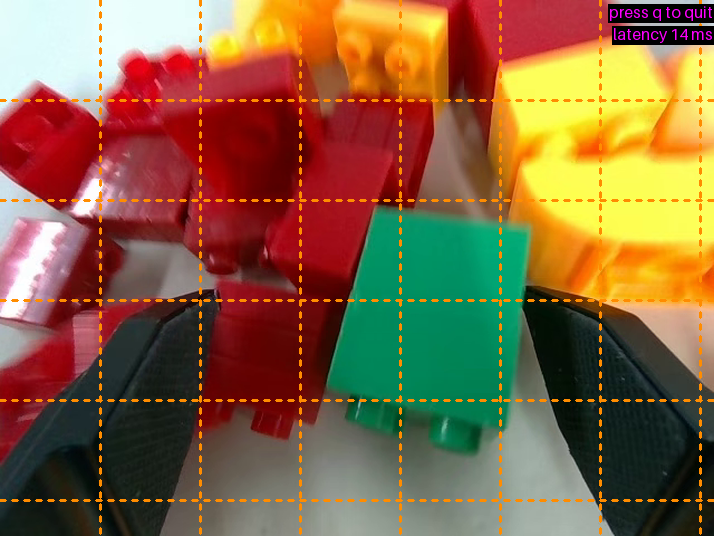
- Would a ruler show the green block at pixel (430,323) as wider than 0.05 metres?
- nope
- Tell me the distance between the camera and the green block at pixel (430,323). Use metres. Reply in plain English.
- In camera coordinates, the green block at pixel (430,323) has a depth of 0.081 metres.
